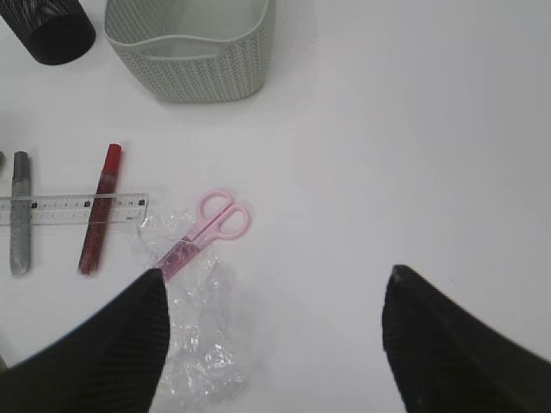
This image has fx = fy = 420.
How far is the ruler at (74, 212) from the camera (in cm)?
40.6
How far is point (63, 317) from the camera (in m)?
0.348
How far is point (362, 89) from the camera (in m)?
0.438
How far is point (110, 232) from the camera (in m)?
0.383
